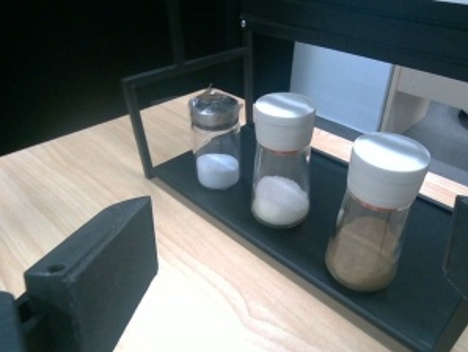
A grasp on the white-grain jar seen at (x=281, y=161) requires a jaw opening of about 6 cm.
The distance from the brown-powder jar seen at (x=374, y=212) to the metal-capped jar seen at (x=215, y=142) is 22 cm.
The brown-powder jar seen at (x=374, y=212) appears at a camera distance of 27 cm.
